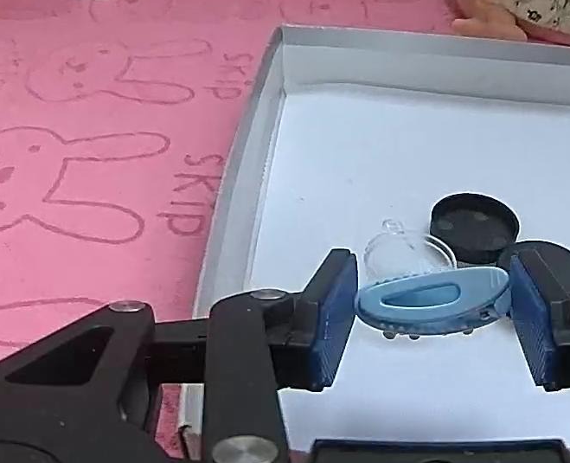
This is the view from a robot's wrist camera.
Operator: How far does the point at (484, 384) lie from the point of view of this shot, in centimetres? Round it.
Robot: 19cm
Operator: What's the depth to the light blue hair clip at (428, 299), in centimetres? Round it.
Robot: 14cm
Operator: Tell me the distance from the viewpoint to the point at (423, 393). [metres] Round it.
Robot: 0.19m
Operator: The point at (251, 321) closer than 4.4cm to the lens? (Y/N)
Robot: N
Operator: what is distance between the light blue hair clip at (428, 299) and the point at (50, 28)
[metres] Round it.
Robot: 0.35m
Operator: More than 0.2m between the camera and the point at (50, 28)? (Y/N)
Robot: Y
